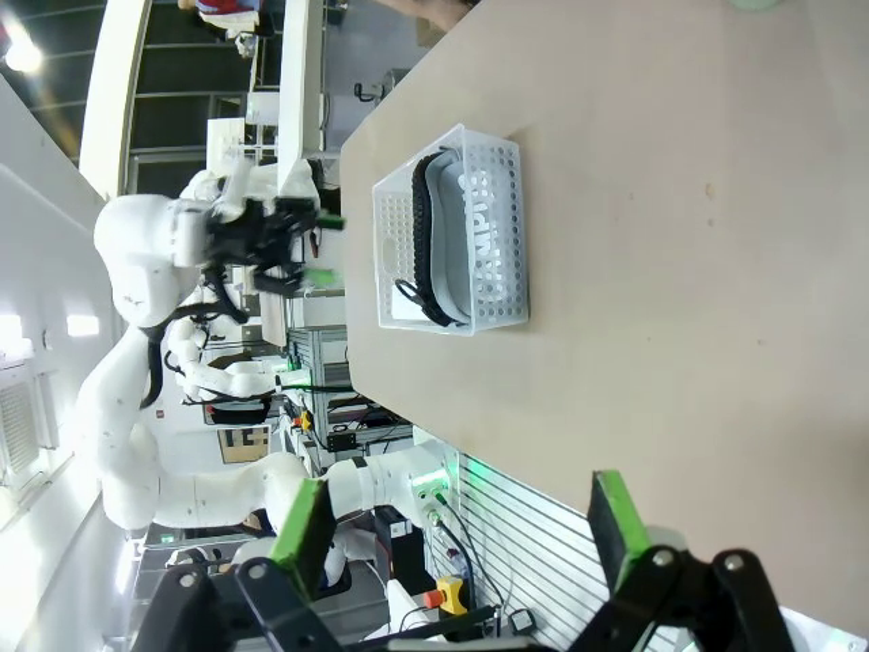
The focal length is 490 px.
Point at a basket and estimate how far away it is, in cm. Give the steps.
Pixel: (496, 231)
Opposite edges: (442, 134), (454, 333)
Size in the image = √((454 - 442)² + (333 - 134)²) = 199 px
Physical size ≈ 21.3 cm
Distance from the camera = focal length × physical size / size in the image = 490 × 21.3 / 199 = 52.4 cm
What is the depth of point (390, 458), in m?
1.02
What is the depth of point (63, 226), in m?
3.33
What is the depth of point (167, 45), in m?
4.99
